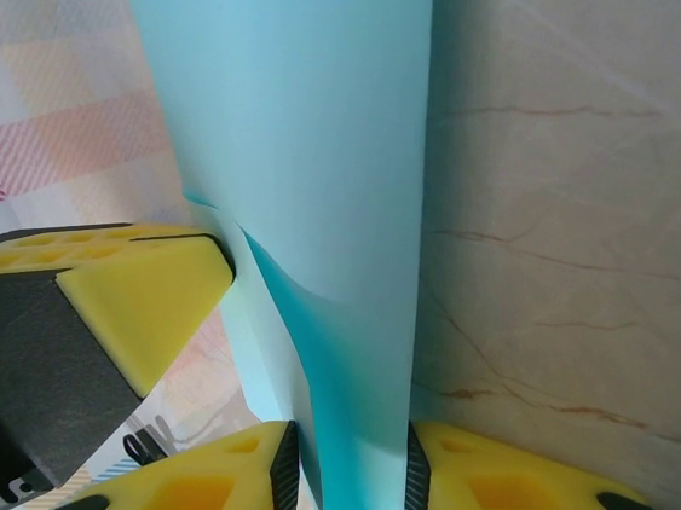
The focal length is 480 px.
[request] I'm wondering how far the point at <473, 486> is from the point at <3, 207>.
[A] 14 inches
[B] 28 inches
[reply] [B] 28 inches
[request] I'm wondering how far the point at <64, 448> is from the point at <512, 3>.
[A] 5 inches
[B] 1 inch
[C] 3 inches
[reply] [A] 5 inches
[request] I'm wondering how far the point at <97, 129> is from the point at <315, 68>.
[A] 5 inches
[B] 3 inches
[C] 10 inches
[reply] [A] 5 inches
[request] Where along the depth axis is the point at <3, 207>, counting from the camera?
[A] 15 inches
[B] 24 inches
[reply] [B] 24 inches
